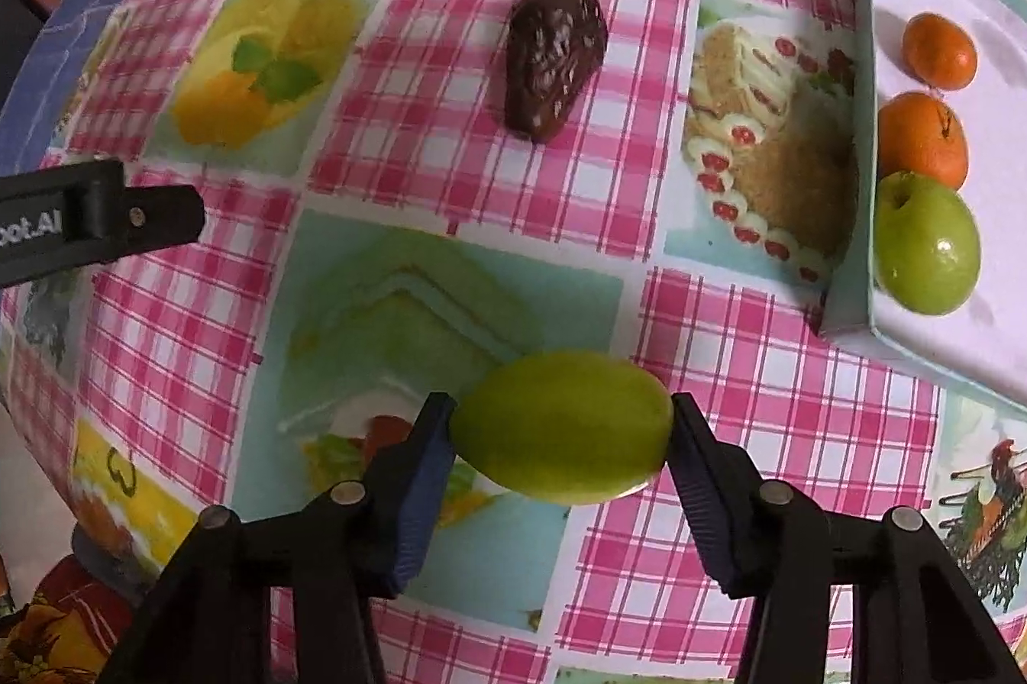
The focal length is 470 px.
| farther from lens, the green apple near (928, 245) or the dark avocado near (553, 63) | the dark avocado |
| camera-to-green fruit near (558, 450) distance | 9.4 cm |
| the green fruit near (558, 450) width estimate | 4.9 cm |
